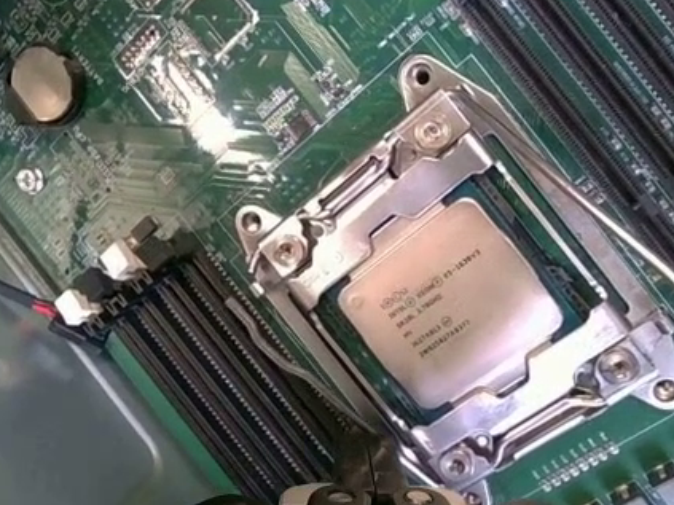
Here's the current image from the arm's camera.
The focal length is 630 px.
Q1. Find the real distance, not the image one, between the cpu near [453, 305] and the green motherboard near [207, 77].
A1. 8.6 centimetres

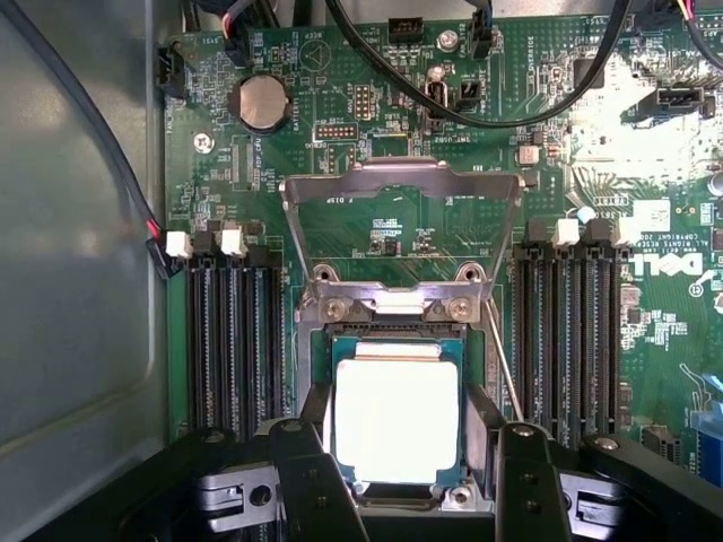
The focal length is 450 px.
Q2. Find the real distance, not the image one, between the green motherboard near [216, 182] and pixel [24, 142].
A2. 7.0 centimetres

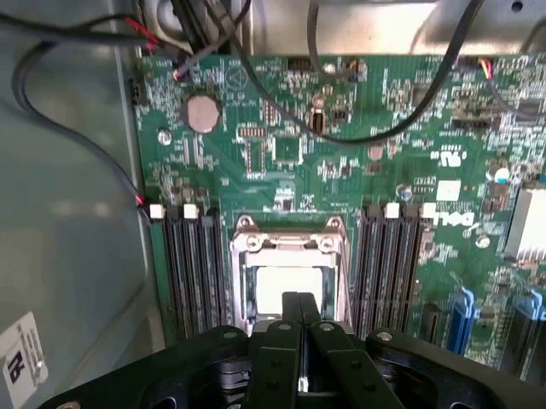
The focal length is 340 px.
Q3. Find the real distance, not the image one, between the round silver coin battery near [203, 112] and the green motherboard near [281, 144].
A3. 4.8 centimetres

